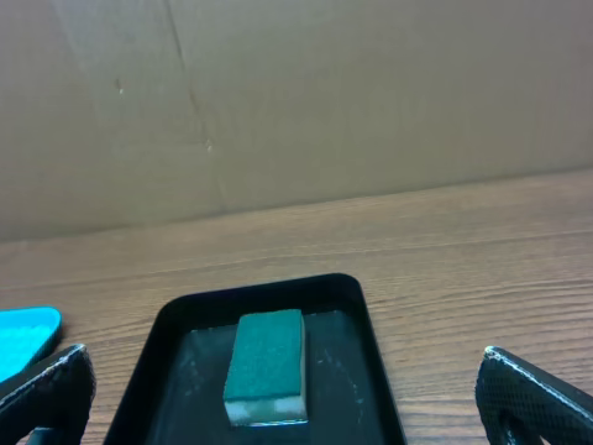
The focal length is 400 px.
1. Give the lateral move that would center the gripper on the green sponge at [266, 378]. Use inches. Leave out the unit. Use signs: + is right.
-0.5
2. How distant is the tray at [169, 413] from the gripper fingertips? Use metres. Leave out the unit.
0.265
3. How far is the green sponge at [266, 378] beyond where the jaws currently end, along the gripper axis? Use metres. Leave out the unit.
0.144
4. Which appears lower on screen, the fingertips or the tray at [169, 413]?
the tray at [169, 413]
